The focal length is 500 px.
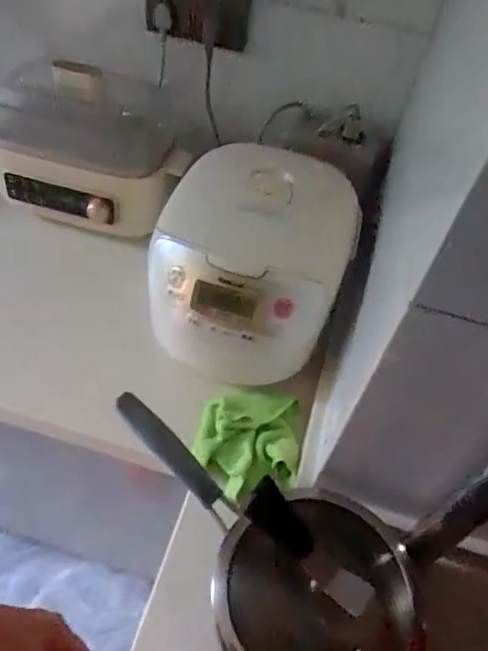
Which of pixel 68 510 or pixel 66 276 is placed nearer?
pixel 66 276

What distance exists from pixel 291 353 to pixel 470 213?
383 mm

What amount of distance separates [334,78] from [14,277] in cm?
70.9

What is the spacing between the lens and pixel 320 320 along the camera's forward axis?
628 mm

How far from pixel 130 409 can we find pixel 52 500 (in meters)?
0.845

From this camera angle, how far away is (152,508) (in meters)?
1.278

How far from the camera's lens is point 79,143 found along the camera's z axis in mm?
832

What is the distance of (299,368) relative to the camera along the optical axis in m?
0.689

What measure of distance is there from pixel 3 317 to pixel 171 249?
0.541 m

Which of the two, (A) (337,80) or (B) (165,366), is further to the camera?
(A) (337,80)

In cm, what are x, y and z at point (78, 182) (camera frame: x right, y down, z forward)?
(-27.2, -23.5, 81.9)

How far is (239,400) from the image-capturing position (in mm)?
664

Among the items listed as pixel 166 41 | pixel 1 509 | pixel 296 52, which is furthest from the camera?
pixel 1 509

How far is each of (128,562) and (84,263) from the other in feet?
2.640

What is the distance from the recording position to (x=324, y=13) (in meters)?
0.735

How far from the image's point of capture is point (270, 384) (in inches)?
27.23

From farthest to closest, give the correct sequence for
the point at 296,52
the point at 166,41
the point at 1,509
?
the point at 1,509
the point at 296,52
the point at 166,41

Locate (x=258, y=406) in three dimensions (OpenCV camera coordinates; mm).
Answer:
(19, 108, 665)

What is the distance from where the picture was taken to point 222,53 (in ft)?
2.505

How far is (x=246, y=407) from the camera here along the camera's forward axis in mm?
660

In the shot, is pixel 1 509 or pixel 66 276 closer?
pixel 66 276

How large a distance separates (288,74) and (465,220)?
2.245ft

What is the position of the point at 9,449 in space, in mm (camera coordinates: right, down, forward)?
(-520, 274, 1106)
